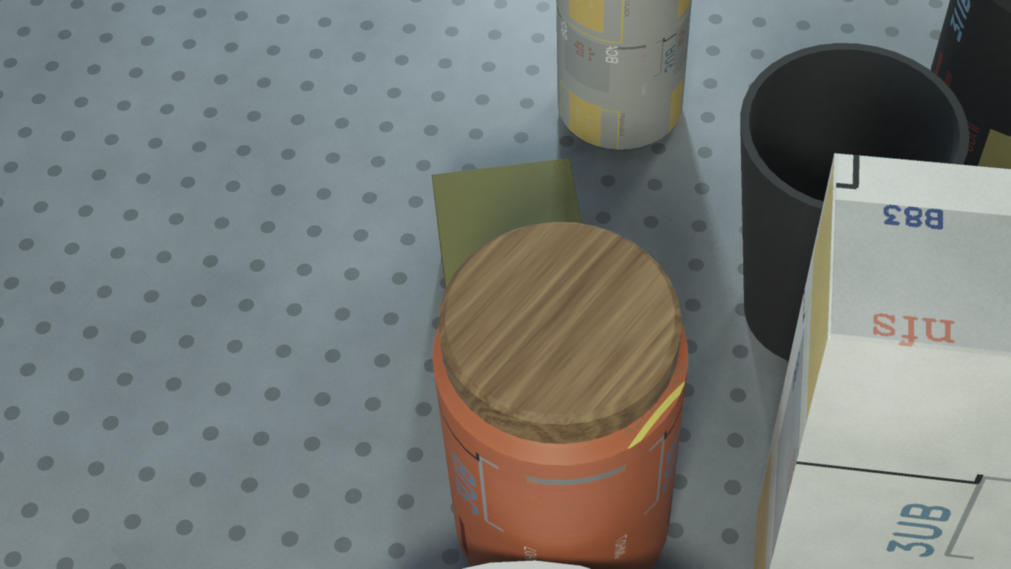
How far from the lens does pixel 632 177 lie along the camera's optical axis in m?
0.64

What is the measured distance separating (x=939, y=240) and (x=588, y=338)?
0.353 feet

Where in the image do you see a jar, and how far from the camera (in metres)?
(561,398), 0.424 metres

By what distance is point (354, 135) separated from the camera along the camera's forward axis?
65.3 centimetres

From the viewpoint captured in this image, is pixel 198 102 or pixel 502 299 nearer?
pixel 502 299

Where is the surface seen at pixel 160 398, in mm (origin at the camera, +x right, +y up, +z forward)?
(-131, -43, 582)

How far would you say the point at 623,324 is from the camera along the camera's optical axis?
437 millimetres

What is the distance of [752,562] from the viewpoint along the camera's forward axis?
0.54 metres

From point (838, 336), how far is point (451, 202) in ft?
0.77

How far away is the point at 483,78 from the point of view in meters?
0.67

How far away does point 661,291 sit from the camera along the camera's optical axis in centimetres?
44.3

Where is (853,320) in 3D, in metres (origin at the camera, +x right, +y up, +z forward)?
(0.081, -0.008, 0.356)

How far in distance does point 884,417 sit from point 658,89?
0.26 meters

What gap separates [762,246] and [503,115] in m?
0.17

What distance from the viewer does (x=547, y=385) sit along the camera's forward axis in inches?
16.79

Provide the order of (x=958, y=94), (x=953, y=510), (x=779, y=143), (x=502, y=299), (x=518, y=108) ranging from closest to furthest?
(x=953, y=510) → (x=502, y=299) → (x=779, y=143) → (x=958, y=94) → (x=518, y=108)

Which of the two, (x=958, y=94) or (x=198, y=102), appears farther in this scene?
(x=198, y=102)

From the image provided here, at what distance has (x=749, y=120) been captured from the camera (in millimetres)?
514
